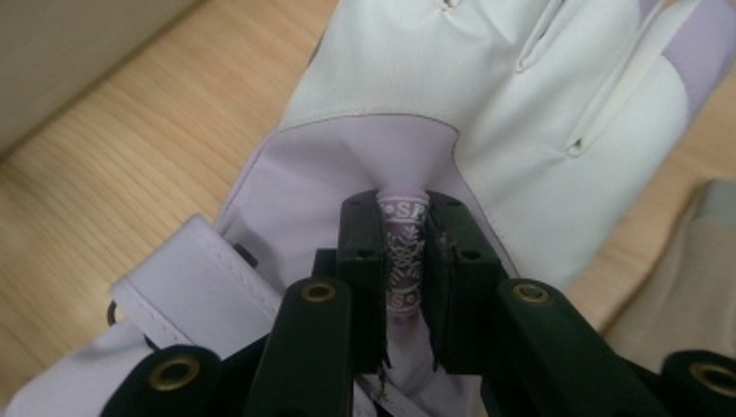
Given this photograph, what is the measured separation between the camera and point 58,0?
0.187 meters

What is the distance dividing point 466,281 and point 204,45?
0.227 meters

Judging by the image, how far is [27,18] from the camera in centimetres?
18.1

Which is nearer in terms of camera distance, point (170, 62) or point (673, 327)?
point (673, 327)

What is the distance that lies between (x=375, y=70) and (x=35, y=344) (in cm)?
19.1

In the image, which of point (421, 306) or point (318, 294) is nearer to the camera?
point (318, 294)

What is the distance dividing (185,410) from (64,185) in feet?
0.688

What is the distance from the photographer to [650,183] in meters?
0.201

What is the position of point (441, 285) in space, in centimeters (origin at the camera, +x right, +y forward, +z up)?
(1.4, 8.2, -1.5)

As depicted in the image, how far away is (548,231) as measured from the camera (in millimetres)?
147

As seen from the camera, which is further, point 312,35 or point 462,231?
point 312,35

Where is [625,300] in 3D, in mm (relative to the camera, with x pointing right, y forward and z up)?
(111, 181, -40)

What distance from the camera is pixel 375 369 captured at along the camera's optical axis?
7.8 cm

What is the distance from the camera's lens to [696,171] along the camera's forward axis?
0.664 feet

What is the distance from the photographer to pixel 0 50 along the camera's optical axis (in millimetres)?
181

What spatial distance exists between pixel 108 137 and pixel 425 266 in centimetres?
20.2

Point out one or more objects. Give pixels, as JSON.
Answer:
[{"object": "top white-and-lilac glove", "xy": [490, 104]}]

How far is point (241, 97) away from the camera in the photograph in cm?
22.6
